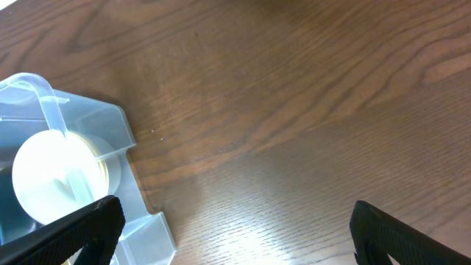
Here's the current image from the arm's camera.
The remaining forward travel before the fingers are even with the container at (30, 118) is 26.0 cm.
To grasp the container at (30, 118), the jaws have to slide left.
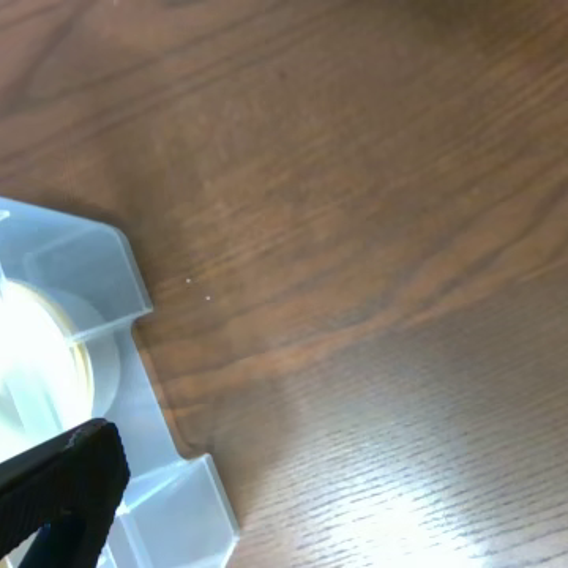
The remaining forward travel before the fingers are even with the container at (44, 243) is 20.1 cm.
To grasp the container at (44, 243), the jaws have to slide left.
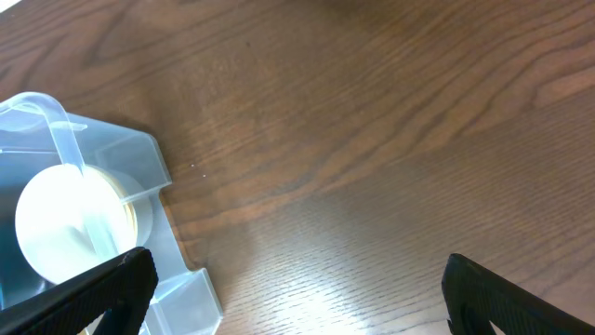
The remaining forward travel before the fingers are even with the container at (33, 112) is 14.9 cm.
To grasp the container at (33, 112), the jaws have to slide left.
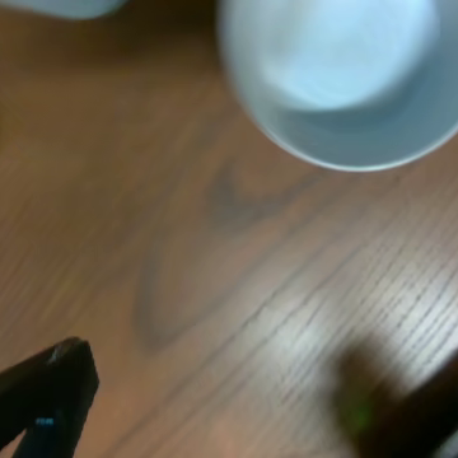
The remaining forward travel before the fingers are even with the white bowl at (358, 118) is 16.3 cm.
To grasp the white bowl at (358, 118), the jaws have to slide right.
